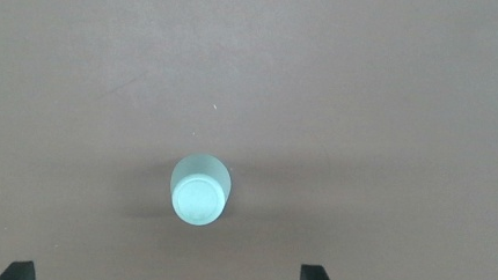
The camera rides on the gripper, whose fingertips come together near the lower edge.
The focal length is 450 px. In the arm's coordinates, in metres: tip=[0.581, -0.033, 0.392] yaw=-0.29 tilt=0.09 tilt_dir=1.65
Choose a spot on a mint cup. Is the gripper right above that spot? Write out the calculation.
Mint cup: pixel (200, 177)
Spot straight below the gripper: (201, 151)
Gap right in the picture: about 0.002 m
Gap up in the picture: about -0.018 m
Picture right, in the arm's axes = (cos(yaw), sin(yaw)) = (cos(-0.29), sin(-0.29)) = (0.958, -0.286)
Picture up, in the arm's axes = (-sin(yaw), cos(yaw)) = (0.286, 0.958)
Move = gap right * picture right + gap up * picture up = 0.002 * (0.958, -0.286) + (-0.018) * (0.286, 0.958) = (-0.003, -0.018) m
Target = tip + move = (0.581, -0.033) + (-0.003, -0.018) = (0.578, -0.051) m
Length of the move = sqrt((-0.003)^2 + (-0.018)^2) = 0.018 m
Lined up (within 0.02 m)? 0.018 < 0.02, so yes
